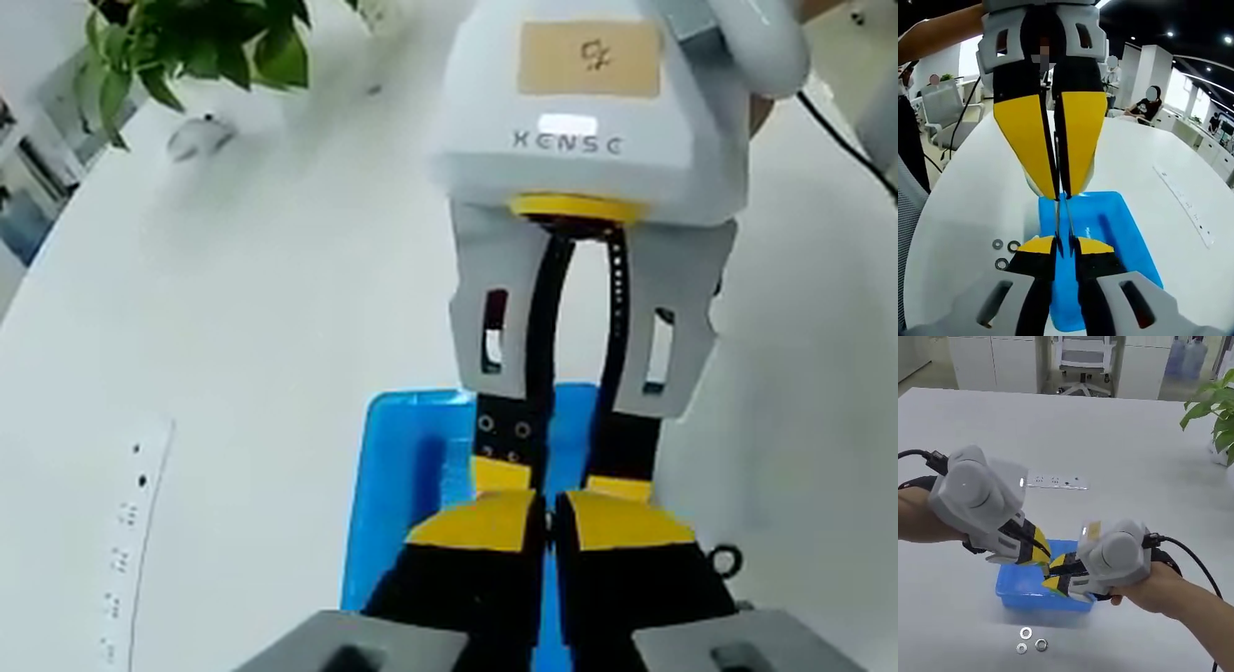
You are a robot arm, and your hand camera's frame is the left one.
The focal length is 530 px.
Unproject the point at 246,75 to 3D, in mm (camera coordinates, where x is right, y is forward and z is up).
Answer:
(-220, 465, 254)

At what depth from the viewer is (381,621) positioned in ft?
0.213

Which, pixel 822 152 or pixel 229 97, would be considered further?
pixel 229 97

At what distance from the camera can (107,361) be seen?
0.477m

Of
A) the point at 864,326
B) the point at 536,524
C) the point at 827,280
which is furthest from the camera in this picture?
the point at 827,280

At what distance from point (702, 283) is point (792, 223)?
230 millimetres

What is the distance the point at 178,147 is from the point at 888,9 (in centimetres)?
261.8

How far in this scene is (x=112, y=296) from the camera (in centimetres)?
54.2

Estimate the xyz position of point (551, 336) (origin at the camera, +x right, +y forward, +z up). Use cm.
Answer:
(3.3, 16.8, 0.0)

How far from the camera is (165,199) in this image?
0.620m

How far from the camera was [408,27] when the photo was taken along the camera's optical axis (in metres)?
0.660

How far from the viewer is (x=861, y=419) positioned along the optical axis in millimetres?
220

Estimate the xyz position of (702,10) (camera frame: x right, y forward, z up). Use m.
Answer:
(0.046, 0.076, 0.061)

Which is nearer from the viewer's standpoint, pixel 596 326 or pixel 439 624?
pixel 439 624

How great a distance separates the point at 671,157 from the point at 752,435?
0.730 ft

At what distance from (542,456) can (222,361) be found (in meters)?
0.330

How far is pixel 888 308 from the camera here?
24.0 centimetres

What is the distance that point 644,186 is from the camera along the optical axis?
8.5 centimetres

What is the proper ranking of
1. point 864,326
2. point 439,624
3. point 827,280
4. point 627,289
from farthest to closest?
point 827,280 → point 864,326 → point 627,289 → point 439,624

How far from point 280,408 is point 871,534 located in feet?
1.234

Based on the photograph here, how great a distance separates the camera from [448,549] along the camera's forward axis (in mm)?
88

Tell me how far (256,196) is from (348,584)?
432mm
